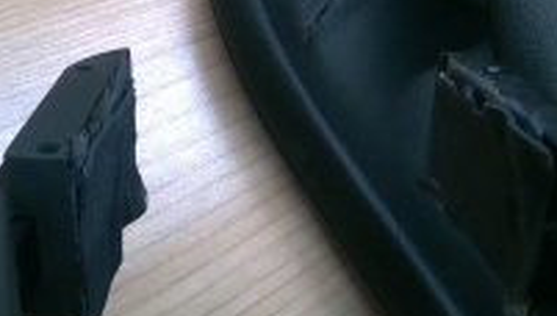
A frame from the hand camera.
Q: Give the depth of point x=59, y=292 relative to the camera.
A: Somewhere near 7.6 centimeters.
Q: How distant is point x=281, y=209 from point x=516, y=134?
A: It comes to 8.6 centimeters.
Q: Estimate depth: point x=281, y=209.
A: I'd say 16.2 centimeters.
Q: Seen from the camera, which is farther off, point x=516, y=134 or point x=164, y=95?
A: It's point x=164, y=95.
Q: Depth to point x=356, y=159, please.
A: Roughly 14.9 centimeters.
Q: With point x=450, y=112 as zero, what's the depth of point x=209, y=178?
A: Point x=209, y=178 is 5.5 centimeters farther back.
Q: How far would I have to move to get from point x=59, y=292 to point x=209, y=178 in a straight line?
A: I'd say 8.2 centimeters.
